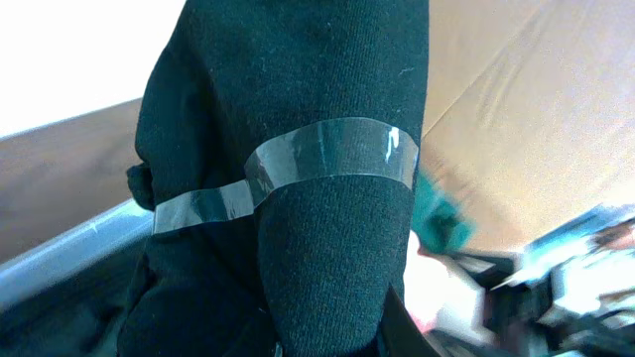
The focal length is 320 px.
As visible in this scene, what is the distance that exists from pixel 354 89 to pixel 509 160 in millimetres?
851

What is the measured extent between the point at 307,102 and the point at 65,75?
18.82 inches

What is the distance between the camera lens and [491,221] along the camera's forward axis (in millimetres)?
796

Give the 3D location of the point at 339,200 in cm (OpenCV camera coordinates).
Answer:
(0.5, 0.6, 8.3)

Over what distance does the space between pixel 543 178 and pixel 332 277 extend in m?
0.884

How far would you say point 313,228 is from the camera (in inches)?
3.20

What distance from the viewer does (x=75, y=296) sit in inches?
13.37

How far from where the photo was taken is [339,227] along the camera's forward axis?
0.081m

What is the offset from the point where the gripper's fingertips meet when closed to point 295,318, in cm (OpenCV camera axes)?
(-0.5, -0.2, -2.2)

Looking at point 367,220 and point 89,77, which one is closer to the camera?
point 367,220

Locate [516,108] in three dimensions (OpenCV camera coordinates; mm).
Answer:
(459, -165, 747)

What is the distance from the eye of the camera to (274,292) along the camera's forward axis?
7.9cm

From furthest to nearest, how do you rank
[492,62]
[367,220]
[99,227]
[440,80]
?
[440,80]
[492,62]
[99,227]
[367,220]

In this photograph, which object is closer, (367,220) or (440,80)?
(367,220)

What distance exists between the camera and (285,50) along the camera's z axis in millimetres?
100

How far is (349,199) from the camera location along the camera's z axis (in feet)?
0.272

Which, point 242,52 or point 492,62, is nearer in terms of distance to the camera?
point 242,52

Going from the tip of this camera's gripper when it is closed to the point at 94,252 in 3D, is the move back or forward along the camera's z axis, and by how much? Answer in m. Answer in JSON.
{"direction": "forward", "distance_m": 0.278}

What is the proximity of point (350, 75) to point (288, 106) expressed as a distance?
0.020 metres

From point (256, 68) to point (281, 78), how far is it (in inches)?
0.41

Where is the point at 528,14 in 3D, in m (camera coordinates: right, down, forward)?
(0.432, -0.341, 0.660)

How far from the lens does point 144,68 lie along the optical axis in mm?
518

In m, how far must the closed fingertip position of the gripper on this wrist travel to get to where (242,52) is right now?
0.080

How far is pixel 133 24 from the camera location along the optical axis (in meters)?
0.449

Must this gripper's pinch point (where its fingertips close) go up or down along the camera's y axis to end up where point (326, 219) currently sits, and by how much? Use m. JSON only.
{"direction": "up", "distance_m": 0.023}

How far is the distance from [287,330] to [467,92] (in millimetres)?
848

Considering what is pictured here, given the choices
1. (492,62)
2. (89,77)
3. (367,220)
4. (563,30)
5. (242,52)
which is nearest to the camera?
(367,220)
